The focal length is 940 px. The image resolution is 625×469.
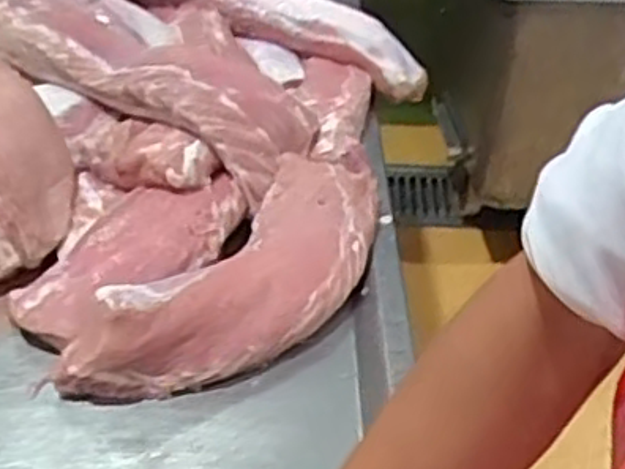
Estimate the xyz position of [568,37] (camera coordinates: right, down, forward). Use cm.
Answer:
(49.4, -37.7, 179.9)

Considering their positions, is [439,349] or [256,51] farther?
[256,51]

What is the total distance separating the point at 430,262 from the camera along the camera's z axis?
2.190 metres

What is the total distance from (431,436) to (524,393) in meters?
0.050

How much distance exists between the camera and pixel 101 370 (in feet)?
2.558

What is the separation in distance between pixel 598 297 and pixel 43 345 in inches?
23.12

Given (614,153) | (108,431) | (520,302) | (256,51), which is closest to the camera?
(614,153)

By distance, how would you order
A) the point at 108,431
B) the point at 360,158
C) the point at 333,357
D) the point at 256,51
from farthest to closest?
the point at 256,51 > the point at 360,158 > the point at 333,357 > the point at 108,431

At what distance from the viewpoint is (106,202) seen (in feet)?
3.133

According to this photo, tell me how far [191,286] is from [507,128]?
3.961ft

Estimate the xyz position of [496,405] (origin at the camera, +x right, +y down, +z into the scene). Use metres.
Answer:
(0.090, 0.083, 0.448)

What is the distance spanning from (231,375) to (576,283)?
470 millimetres

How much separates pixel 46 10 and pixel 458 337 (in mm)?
757

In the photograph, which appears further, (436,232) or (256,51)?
(436,232)

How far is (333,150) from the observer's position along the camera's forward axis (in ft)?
3.351

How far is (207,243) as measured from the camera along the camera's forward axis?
916mm

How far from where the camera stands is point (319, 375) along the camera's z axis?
828 mm

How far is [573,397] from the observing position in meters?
0.454

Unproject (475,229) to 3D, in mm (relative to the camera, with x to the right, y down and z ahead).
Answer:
(402, -10, 2276)

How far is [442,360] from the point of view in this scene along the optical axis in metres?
0.451

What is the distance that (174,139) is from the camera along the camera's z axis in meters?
0.954

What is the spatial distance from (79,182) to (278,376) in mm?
311

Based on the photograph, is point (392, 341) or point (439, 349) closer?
point (439, 349)
